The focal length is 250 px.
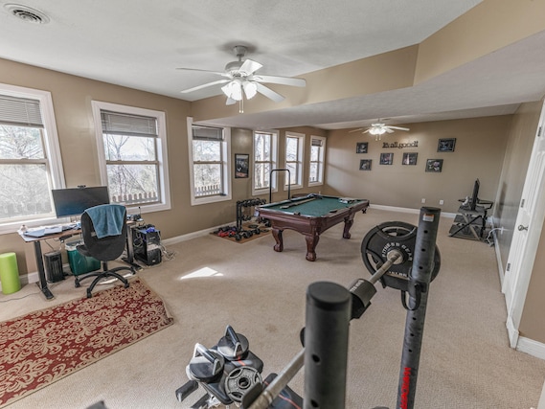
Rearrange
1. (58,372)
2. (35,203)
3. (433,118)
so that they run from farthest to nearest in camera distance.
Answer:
1. (433,118)
2. (35,203)
3. (58,372)

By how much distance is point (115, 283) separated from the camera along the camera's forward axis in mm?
3059

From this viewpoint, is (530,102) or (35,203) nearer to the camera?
(35,203)

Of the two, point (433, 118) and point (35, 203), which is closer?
point (35, 203)

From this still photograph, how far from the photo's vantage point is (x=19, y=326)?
7.20ft

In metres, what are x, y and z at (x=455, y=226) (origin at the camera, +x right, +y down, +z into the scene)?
(4.03, 0.49, 5.68)

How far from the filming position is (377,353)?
6.78 ft

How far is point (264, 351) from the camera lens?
203cm

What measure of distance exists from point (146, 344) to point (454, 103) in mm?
4145

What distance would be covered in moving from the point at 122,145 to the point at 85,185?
829 millimetres

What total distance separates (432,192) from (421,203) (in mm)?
392

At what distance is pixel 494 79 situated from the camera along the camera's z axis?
2112mm

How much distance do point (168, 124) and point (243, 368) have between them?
156 inches

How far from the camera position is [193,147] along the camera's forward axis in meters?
4.64

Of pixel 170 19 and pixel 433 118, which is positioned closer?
pixel 170 19

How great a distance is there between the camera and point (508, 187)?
443cm

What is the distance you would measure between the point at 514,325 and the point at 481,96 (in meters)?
2.20

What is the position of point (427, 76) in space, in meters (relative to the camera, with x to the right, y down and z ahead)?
(1.32, -1.10, 2.18)

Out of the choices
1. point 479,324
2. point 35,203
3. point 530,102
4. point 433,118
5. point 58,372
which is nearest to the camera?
point 58,372

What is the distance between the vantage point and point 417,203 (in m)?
7.16

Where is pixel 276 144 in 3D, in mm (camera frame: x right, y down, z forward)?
(78, -1613, 6569)

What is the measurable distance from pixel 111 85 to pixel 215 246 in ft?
9.68

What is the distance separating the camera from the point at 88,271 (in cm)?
327
